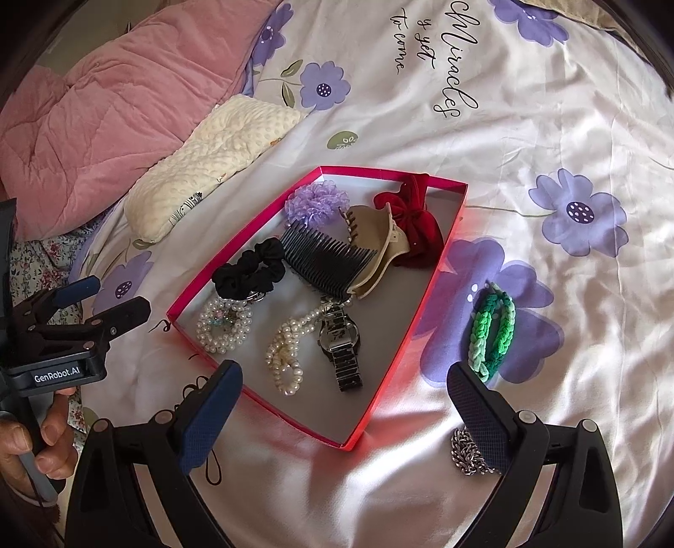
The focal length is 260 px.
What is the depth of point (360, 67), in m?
0.38
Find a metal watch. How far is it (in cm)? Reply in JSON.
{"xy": [343, 342], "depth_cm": 17.8}
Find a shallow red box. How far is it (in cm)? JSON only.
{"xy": [393, 309], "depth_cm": 20.1}
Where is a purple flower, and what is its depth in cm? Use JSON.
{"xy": [316, 202], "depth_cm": 27.6}
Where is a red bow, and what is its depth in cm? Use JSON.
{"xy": [413, 228], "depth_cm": 23.5}
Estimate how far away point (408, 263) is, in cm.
22.5
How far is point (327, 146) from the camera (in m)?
0.41
